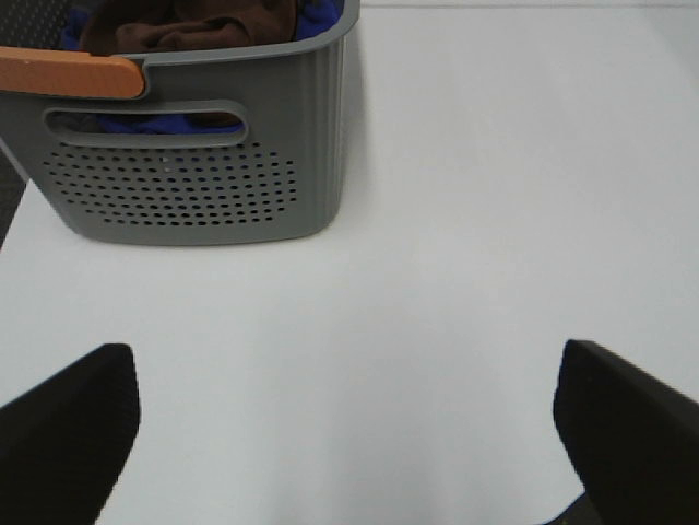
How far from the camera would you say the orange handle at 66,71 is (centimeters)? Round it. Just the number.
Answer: 29
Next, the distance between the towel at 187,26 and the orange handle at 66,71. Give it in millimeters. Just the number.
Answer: 154
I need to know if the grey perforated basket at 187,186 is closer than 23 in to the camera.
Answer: yes
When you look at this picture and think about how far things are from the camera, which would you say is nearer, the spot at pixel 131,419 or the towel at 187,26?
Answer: spot at pixel 131,419
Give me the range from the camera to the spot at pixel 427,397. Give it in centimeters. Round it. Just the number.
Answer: 38
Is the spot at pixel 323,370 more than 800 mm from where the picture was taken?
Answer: no
